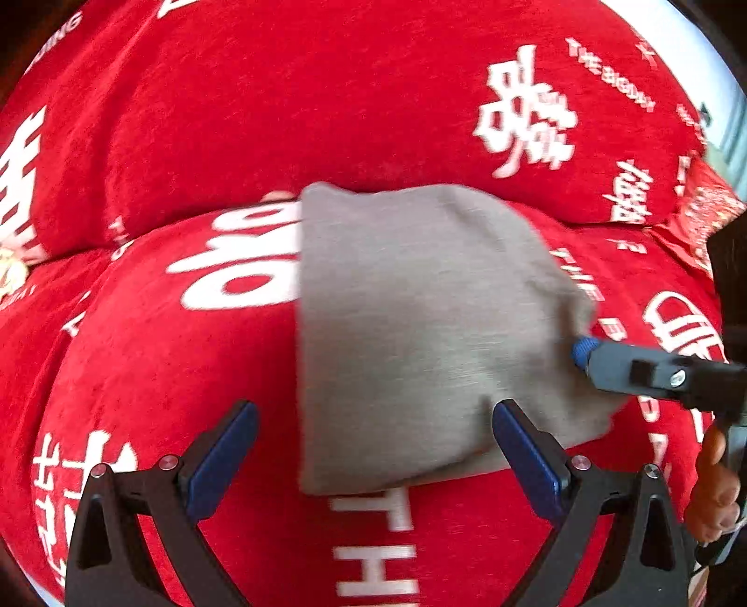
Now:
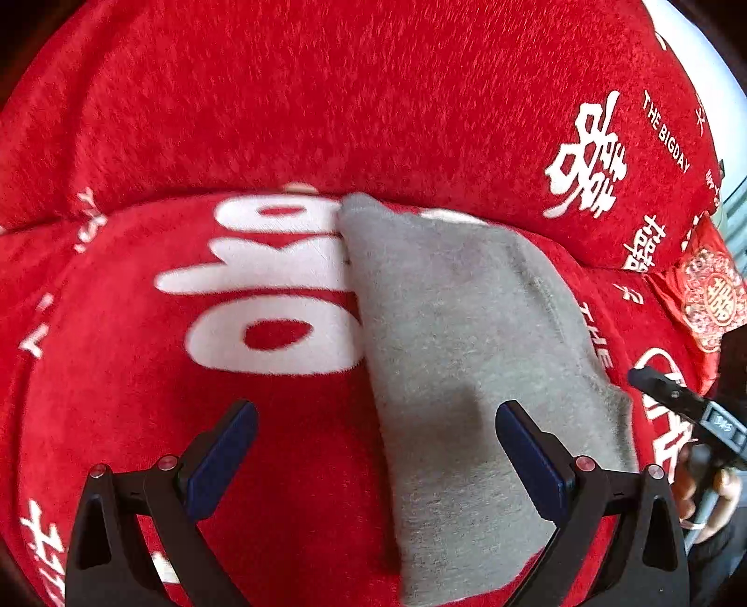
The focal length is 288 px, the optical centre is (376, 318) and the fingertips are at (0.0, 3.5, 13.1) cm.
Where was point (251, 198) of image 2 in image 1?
[239, 210]
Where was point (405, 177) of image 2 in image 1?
[352, 169]
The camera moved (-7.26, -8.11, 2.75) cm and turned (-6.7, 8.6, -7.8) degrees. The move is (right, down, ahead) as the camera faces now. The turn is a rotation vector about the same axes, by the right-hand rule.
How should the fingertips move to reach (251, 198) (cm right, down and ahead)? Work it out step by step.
Match in image 1: (239, 210)
Lens distortion: too large to triangulate
Estimated depth ~ 24.7 cm
Right of the camera ~ -12.3 cm
Down from the camera ~ -11.9 cm
Offset = (right, down, depth) - fingertips = (-12.3, -11.9, 24.7) - (0.0, 3.5, 13.1) = (-12.3, -15.4, 11.6) cm
Between the fingers? no
